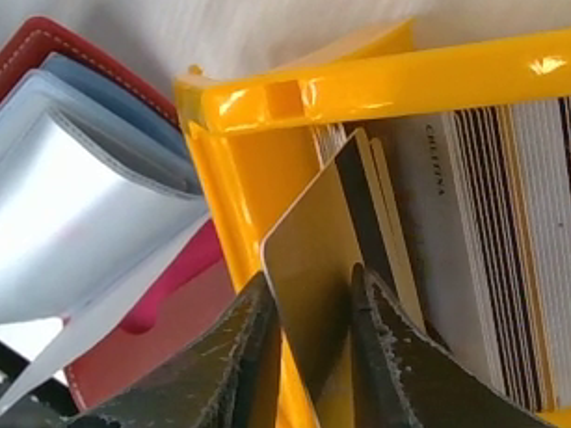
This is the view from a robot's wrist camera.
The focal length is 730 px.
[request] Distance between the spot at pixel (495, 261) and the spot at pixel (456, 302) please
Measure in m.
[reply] 0.016 m
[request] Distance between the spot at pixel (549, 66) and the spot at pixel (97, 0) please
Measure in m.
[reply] 0.162 m
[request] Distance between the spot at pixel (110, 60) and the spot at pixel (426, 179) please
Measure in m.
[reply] 0.102 m
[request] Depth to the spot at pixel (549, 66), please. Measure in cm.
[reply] 11.5 cm
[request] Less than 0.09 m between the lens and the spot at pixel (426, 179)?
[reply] no
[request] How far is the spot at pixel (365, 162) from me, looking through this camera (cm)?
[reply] 16.9 cm
